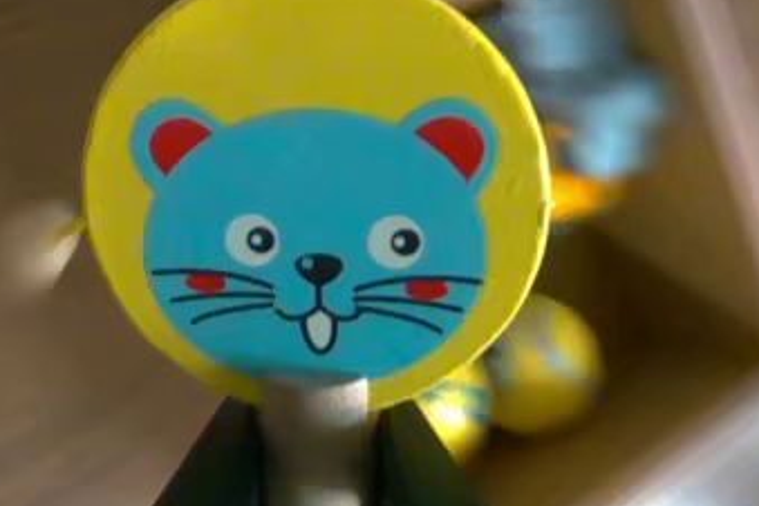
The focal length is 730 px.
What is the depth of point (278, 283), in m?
0.078
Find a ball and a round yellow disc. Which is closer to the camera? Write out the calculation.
Ball: pixel (542, 359), depth ≈ 28.6 cm
Round yellow disc: pixel (319, 207), depth ≈ 7.6 cm
Compare the depths: 7.6 < 28.6
Closer to the camera: round yellow disc
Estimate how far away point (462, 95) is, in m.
0.073
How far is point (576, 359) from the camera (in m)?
0.291
